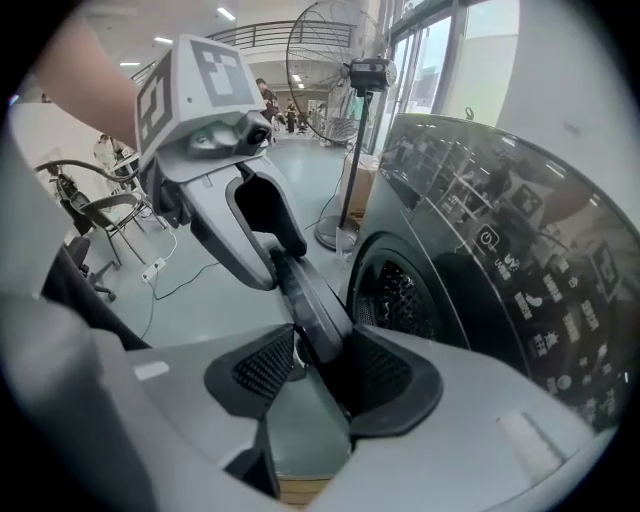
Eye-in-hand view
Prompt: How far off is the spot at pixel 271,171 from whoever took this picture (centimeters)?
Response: 14.0 cm

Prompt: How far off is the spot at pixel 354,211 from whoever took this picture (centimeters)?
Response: 125.1 cm

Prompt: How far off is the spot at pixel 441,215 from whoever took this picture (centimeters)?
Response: 12.7 cm

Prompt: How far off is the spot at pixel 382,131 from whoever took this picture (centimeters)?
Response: 205.1 cm

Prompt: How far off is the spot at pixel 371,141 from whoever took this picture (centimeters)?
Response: 236.8 cm

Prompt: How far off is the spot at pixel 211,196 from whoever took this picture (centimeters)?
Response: 8.6 cm

